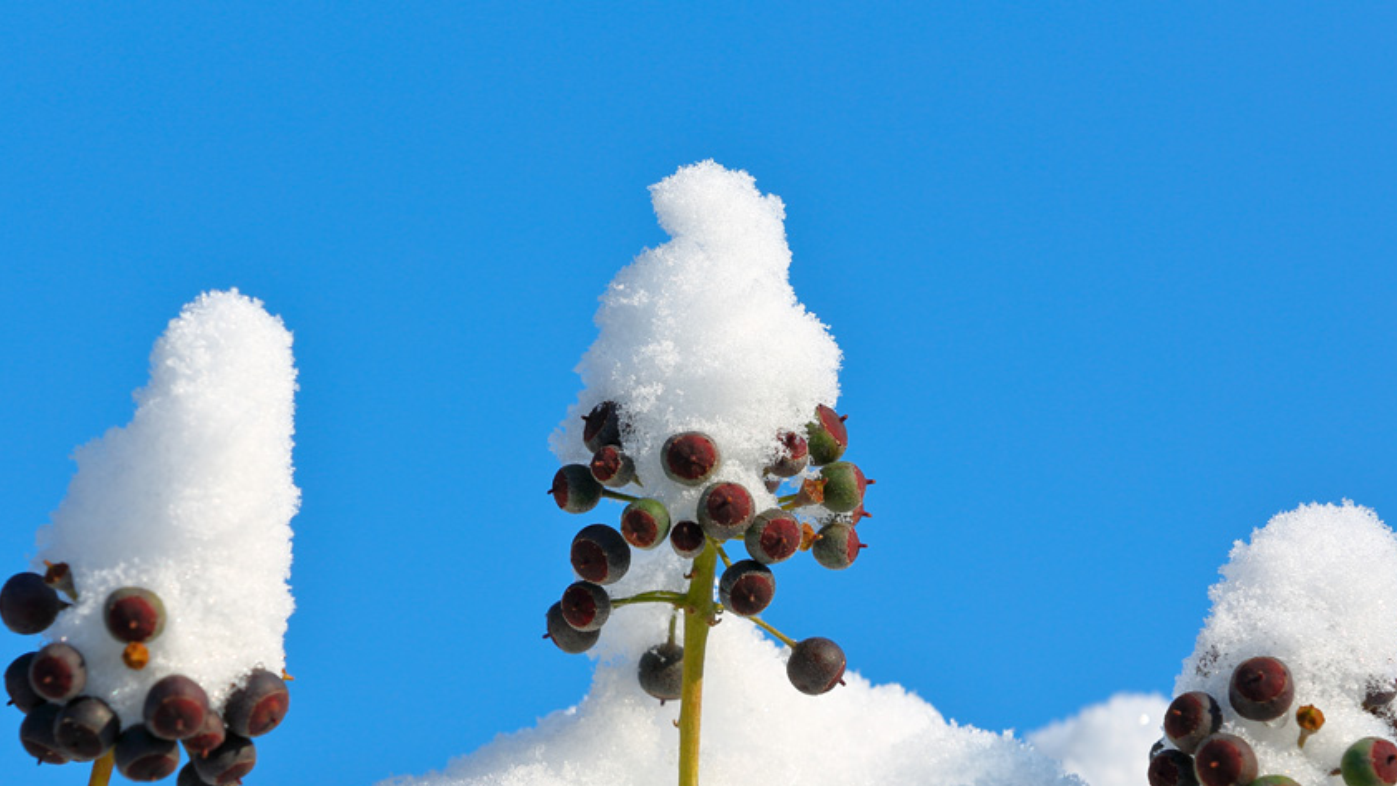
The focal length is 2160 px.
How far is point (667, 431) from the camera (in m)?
0.280
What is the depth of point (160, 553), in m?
0.255
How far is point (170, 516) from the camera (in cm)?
25.5
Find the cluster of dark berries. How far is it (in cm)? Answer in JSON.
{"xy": [705, 529], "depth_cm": 27.3}
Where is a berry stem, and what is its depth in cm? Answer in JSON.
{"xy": [691, 737], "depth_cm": 28.5}
